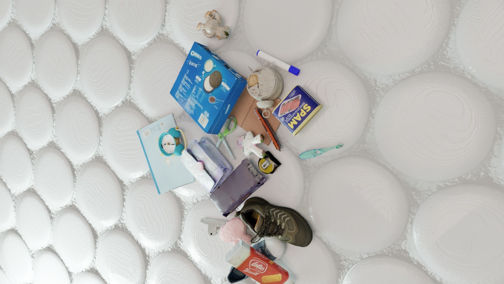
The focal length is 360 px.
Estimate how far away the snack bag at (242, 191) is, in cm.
114.9
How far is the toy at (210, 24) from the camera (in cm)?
111.6
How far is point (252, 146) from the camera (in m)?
1.089
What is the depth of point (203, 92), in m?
1.097
